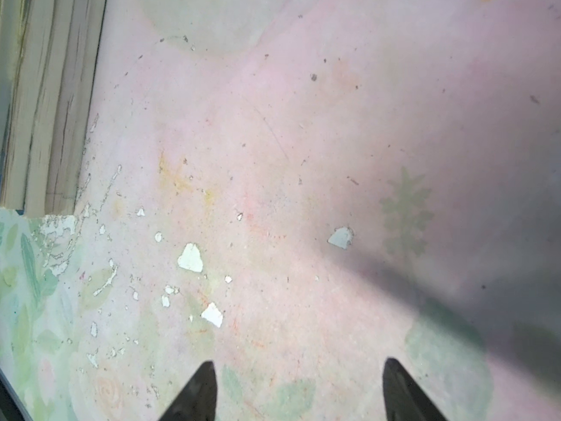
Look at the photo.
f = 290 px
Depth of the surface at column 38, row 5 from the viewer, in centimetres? 18.1 cm
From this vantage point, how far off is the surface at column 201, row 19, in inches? 6.8 in
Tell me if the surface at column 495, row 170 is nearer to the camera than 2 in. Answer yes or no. No
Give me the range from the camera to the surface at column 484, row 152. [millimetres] 109 mm
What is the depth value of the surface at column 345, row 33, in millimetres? 132 mm
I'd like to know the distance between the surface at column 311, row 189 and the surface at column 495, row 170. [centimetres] 7.6 cm
